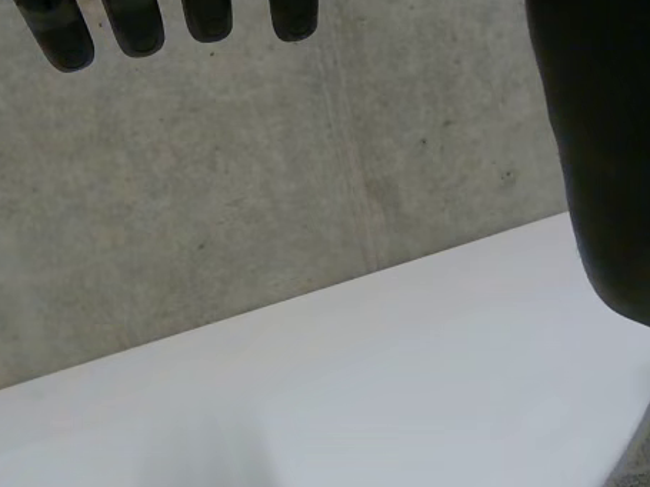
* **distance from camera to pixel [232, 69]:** 63.7 centimeters
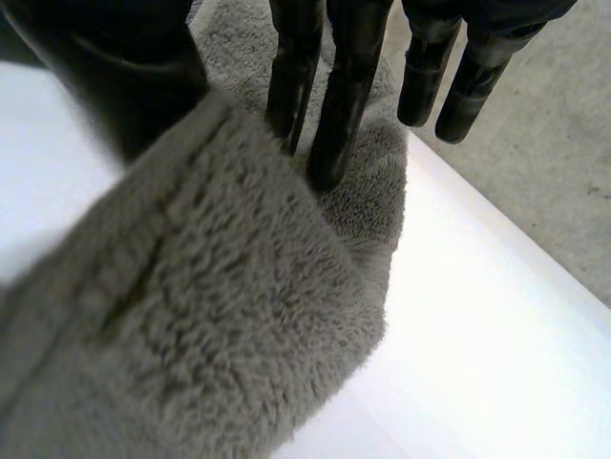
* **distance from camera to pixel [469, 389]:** 19.9 centimeters
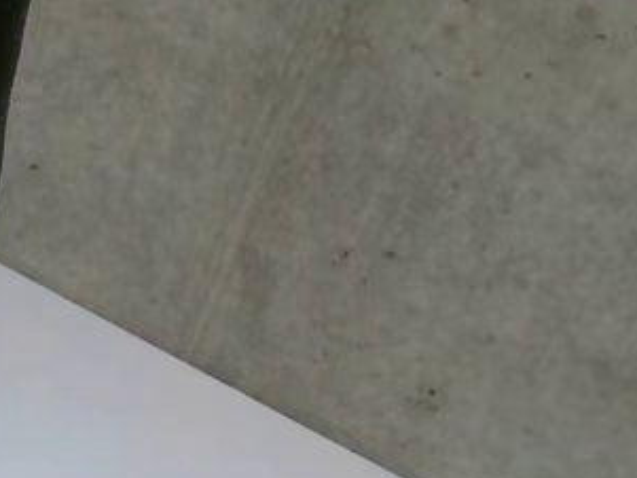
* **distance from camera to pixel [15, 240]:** 80.8 centimeters
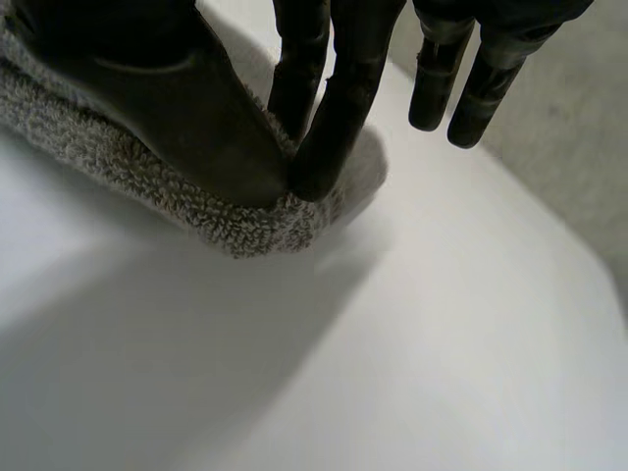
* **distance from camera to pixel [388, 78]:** 58.2 centimeters
